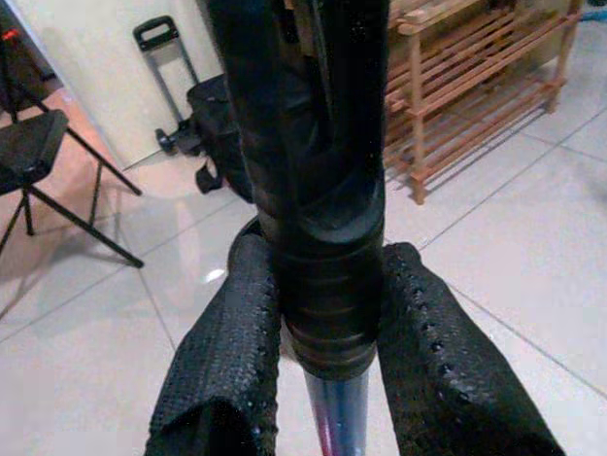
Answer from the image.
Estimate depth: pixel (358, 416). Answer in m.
0.128 m.
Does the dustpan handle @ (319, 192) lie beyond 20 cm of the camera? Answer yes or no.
No.
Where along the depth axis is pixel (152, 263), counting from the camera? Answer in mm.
1099 mm.
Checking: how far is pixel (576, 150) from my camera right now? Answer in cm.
98.9 cm.
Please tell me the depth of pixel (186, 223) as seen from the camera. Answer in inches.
46.8 in.
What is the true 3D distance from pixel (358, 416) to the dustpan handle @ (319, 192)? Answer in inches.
3.6 in.
